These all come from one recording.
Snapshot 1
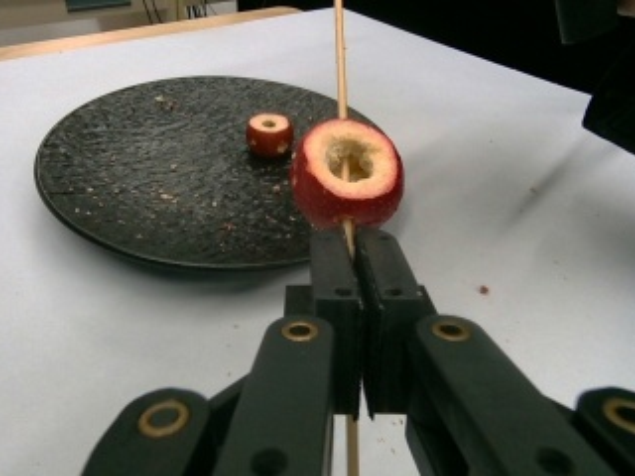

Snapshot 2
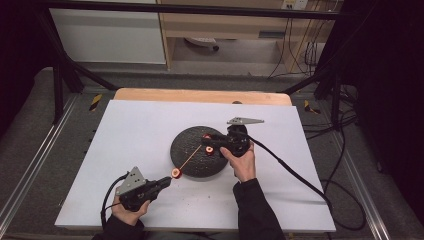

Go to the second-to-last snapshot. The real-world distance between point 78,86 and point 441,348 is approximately 37.2 cm.
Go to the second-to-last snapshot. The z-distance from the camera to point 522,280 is 23.5 cm.
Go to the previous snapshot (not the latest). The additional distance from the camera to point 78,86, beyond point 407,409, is 26.1 cm.
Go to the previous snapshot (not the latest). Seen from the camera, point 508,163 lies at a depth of 33.3 cm.
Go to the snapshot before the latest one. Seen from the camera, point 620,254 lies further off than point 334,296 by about 18.2 cm.
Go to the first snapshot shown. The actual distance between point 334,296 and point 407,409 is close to 2.4 cm.
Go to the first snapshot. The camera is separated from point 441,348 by 6.7 cm.
